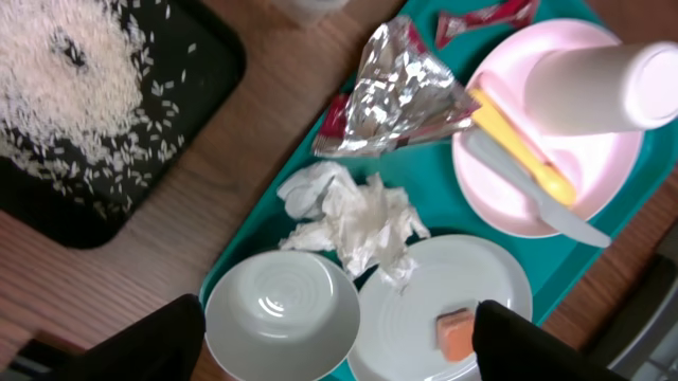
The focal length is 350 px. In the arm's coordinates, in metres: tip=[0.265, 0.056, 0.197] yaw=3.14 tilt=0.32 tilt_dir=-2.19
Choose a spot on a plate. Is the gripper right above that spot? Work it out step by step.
Plate: at (467, 273)
Where the gripper would land: (296, 191)
Offset right in the picture: about 0.163 m
Offset up in the picture: about -0.091 m
Picture right, in the arm's axes = (cos(yaw), sin(yaw)) = (cos(3.14), sin(3.14)) = (-1.000, 0.002)
Picture up, in the arm's axes = (-sin(yaw), cos(yaw)) = (-0.002, -1.000)
Move = offset right * picture right + offset up * picture up = 0.163 * (-1.000, 0.002) + (-0.091) * (-0.002, -1.000) = (-0.163, 0.091) m
New position = tip + move = (0.265, 0.056) + (-0.163, 0.091) = (0.102, 0.147) m
Distance to move = sqrt((-0.163)^2 + 0.091^2) = 0.187 m
Lined up (within 0.02 m)? 0.187 >= 0.02, so no
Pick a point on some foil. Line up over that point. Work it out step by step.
Foil: at (408, 105)
Where the gripper would land: (296, 191)
Offset right in the picture: about 0.083 m
Offset up in the picture: about 0.064 m
Picture right, in the arm's axes = (cos(yaw), sin(yaw)) = (cos(3.14), sin(3.14)) = (-1.000, 0.002)
Picture up, in the arm's axes = (-sin(yaw), cos(yaw)) = (-0.002, -1.000)
Move = offset right * picture right + offset up * picture up = 0.083 * (-1.000, 0.002) + 0.064 * (-0.002, -1.000) = (-0.083, -0.064) m
New position = tip + move = (0.265, 0.056) + (-0.083, -0.064) = (0.182, -0.008) m
Distance to move = sqrt((-0.083)^2 + (-0.064)^2) = 0.105 m
Lined up before the move (within 0.02 m)? 0.105 >= 0.02, so no
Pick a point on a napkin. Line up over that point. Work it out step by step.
Napkin: at (363, 217)
Where the gripper would land: (296, 191)
Offset right in the picture: about 0.050 m
Offset up in the picture: about -0.020 m
Picture right, in the arm's axes = (cos(yaw), sin(yaw)) = (cos(3.14), sin(3.14)) = (-1.000, 0.002)
Picture up, in the arm's axes = (-sin(yaw), cos(yaw)) = (-0.002, -1.000)
Move = offset right * picture right + offset up * picture up = 0.050 * (-1.000, 0.002) + (-0.020) * (-0.002, -1.000) = (-0.050, 0.020) m
New position = tip + move = (0.265, 0.056) + (-0.050, 0.020) = (0.215, 0.076) m
Distance to move = sqrt((-0.050)^2 + 0.020^2) = 0.054 m
Lined up before the move (within 0.02 m)? 0.054 >= 0.02, so no
